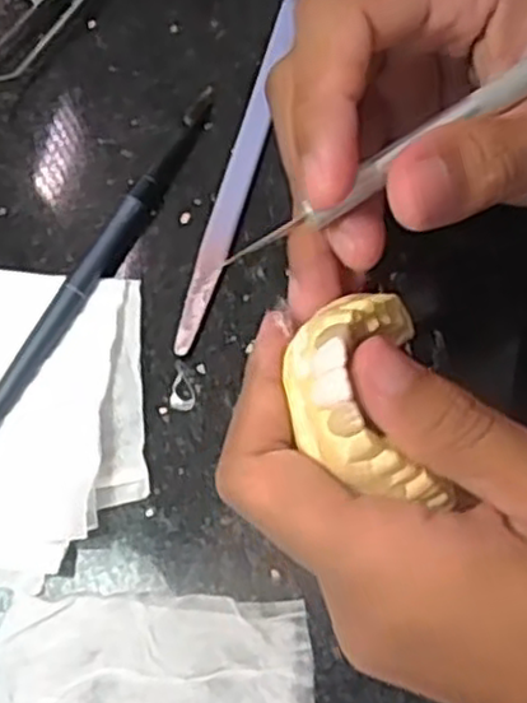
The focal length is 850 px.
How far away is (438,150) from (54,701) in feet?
0.584

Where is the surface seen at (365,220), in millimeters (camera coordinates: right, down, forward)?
(24, -31, 197)

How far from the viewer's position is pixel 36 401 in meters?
0.262

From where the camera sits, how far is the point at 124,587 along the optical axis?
9.78 inches

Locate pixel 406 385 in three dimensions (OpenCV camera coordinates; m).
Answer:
(0.031, 0.007, 0.186)

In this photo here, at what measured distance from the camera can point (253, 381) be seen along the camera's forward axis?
201 millimetres

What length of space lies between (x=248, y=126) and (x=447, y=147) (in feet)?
0.399

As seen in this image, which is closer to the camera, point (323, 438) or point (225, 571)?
point (323, 438)

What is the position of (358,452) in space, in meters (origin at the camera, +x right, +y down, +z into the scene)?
(0.021, 0.022, 0.187)

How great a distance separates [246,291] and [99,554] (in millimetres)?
91

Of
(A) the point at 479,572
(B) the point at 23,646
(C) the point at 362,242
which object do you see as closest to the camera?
(A) the point at 479,572

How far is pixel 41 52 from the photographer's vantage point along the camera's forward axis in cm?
30.9

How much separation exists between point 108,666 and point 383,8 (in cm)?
18.6

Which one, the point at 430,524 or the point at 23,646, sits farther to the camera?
the point at 23,646

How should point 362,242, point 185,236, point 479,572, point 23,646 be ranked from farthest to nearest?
point 185,236, point 23,646, point 362,242, point 479,572

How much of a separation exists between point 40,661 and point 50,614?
0.012 meters

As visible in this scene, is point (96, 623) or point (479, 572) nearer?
point (479, 572)

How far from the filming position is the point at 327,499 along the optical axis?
0.611 ft

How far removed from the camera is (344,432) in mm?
187

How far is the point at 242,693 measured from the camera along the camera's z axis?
23.7cm

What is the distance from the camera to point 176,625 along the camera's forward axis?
24.4cm

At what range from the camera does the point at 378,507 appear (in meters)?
0.184

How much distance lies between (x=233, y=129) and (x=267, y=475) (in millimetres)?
147
